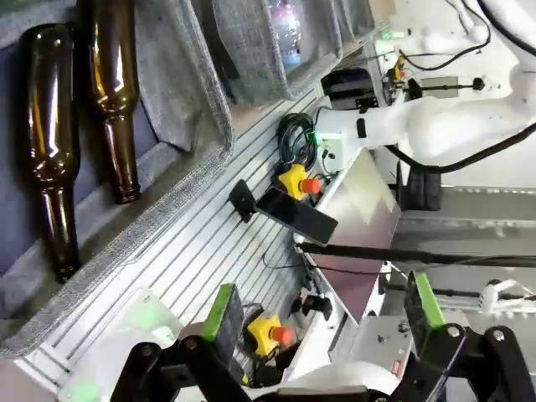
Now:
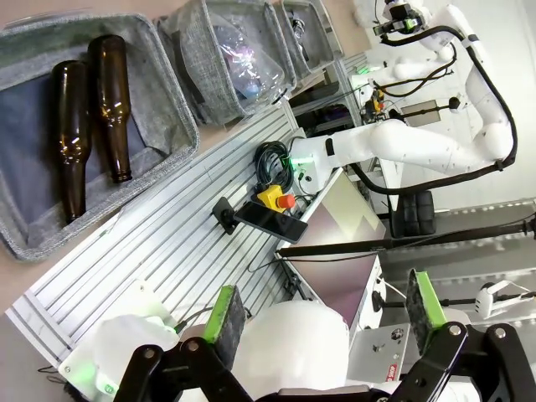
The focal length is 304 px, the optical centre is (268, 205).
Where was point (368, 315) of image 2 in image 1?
[373, 300]
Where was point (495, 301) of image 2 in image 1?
[499, 298]
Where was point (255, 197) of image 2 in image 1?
[275, 178]
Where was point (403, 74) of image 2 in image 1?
[430, 46]
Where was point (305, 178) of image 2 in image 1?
[328, 156]
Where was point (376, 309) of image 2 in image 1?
[381, 292]
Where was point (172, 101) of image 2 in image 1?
[198, 80]
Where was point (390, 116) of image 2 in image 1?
[410, 87]
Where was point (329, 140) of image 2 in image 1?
[361, 120]
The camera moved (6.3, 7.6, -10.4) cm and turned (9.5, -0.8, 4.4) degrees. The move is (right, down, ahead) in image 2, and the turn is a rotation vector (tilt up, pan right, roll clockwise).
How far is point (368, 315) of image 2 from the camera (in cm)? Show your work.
In image 1: (373, 300)
Lens distortion: too large to triangulate
Estimated depth: about 119.2 cm
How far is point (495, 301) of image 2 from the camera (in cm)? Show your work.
In image 1: (499, 298)
Lens distortion: too large to triangulate
Estimated depth: about 107.8 cm
